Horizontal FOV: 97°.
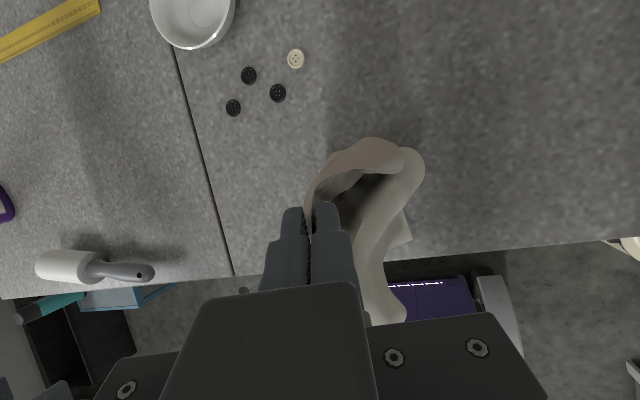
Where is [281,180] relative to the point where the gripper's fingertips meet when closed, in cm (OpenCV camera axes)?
(-4.5, -3.9, 20.3)

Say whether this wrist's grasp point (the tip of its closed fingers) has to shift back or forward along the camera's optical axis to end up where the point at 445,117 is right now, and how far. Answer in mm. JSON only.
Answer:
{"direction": "forward", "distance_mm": 134}

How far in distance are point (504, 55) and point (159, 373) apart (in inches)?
13.45

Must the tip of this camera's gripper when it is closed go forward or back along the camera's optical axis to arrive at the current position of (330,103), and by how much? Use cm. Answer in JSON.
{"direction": "forward", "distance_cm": 16.7}

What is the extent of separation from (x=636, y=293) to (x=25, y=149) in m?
1.743

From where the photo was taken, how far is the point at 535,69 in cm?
26.3

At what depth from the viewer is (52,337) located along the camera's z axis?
1753mm

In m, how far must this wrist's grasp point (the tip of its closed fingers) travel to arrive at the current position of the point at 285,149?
0.212

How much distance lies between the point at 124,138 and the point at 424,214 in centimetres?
43.6

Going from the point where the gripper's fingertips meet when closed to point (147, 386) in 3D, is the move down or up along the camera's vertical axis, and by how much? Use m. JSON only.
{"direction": "down", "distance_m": 0.028}

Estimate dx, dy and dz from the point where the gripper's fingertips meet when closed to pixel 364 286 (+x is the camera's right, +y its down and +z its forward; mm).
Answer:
(30, 37, 10)

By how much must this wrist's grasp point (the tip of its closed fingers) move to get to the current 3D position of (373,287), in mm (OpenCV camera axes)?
(40, 46, 38)

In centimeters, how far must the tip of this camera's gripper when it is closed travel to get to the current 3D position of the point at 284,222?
2.4

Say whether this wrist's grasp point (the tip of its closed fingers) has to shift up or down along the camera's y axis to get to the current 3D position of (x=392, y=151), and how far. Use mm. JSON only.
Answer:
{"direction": "up", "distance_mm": 50}

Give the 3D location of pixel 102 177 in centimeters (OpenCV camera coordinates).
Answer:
(-34.7, -3.6, 45.2)

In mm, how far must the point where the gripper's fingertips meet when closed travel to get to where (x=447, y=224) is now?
210

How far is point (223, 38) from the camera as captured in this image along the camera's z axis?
34.8cm

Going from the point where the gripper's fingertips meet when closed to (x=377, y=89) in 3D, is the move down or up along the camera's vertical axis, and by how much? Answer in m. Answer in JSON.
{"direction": "up", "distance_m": 0.134}

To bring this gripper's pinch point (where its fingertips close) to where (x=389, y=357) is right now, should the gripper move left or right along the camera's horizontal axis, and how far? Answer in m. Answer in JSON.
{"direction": "right", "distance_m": 0.019}

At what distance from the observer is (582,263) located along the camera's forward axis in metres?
1.022
